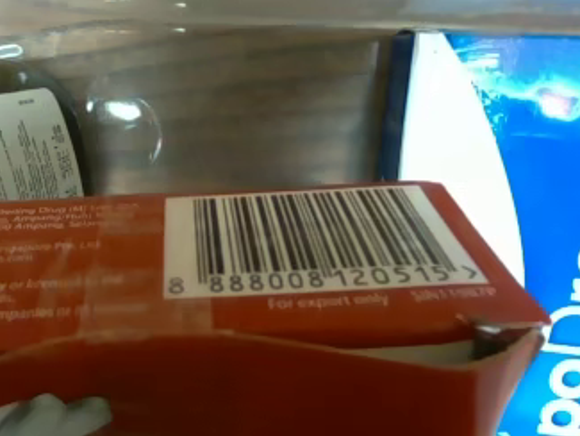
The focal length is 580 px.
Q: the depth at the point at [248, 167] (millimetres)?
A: 150 mm
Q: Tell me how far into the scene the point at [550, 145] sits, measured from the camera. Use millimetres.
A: 114 mm
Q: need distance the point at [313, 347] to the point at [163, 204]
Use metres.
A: 0.028 m
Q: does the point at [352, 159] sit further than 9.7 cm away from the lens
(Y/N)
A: Y
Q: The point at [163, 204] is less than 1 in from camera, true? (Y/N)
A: N
